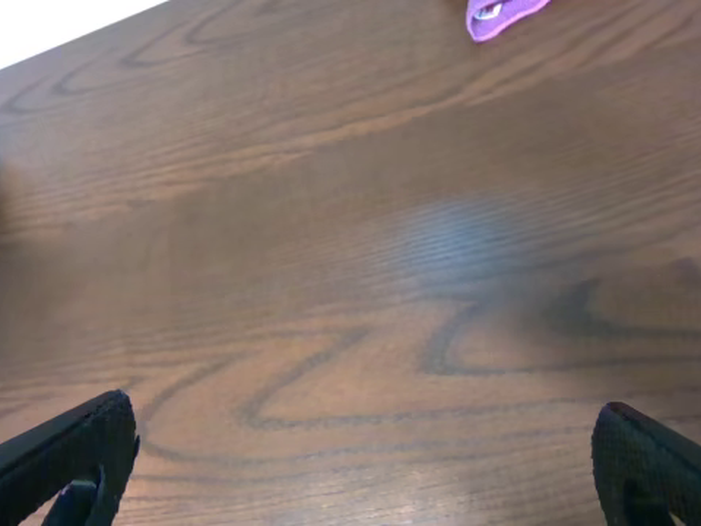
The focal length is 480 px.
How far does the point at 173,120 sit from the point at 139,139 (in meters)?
0.044

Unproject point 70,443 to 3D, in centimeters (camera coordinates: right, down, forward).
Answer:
(-4.7, 3.1, 8.1)

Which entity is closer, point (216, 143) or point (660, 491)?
point (660, 491)

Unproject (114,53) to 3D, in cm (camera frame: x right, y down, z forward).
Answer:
(-31.2, -27.8, 62.9)

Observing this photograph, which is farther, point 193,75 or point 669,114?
point 193,75

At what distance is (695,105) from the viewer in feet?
1.112

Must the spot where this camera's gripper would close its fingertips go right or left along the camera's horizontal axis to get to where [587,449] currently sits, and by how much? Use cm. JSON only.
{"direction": "right", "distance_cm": 13.6}

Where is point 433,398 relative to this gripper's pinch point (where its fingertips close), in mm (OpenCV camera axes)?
(52, 54, 215)

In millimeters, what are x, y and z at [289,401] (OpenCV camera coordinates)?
(-43, 99, 341)

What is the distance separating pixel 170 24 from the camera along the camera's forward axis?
0.617 meters

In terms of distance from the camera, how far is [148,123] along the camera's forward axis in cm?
53.9

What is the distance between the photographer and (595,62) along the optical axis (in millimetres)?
383

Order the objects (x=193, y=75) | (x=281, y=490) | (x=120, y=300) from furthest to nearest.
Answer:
(x=193, y=75) → (x=120, y=300) → (x=281, y=490)

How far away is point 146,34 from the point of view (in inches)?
24.57

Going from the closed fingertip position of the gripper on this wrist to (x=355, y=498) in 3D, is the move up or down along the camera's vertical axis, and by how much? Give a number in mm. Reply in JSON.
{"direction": "down", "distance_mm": 115}

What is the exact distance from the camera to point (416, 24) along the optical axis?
0.470 meters

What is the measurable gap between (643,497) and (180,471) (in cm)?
33.8

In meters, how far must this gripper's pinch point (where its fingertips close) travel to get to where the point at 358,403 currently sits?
0.238

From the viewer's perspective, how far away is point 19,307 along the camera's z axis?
0.475 m

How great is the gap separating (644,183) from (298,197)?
270 mm

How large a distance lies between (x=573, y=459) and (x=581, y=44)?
1.088ft

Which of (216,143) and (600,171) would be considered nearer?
(600,171)

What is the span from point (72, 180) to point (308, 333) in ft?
1.194

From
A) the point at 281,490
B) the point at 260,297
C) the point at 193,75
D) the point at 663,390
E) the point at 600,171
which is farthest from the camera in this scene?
the point at 193,75

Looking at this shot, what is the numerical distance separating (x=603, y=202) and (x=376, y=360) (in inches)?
7.71

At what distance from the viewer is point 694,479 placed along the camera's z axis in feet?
0.205

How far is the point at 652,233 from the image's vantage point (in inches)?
12.21
